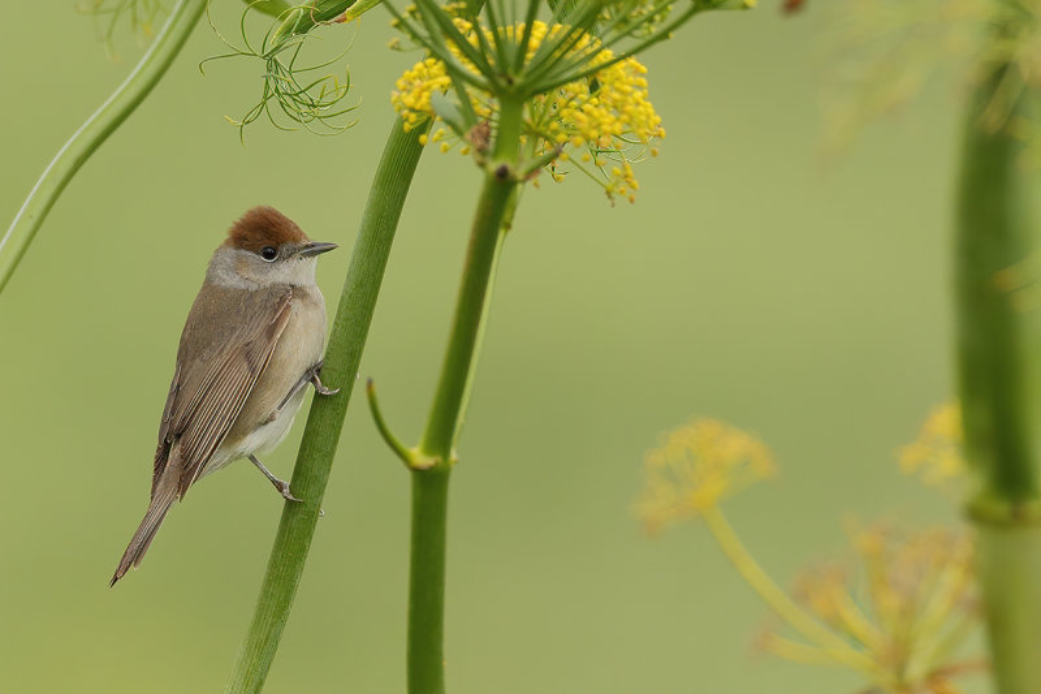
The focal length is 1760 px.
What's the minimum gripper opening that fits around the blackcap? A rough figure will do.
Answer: 52 mm
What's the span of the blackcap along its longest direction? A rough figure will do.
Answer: 130 mm
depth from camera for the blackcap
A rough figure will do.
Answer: 565 mm
